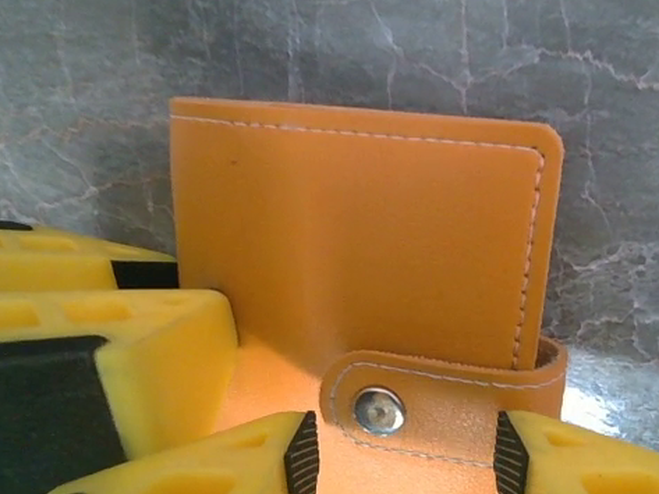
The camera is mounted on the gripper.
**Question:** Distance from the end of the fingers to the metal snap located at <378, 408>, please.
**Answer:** 0.8 centimeters

